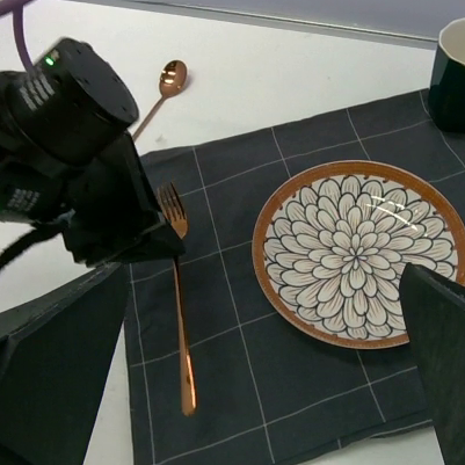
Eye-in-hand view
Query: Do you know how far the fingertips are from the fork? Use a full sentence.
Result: The separation between the fingertips and the fork measures 0.298 m.
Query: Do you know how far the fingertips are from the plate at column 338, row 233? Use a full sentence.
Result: The separation between the fingertips and the plate measures 0.336 m.
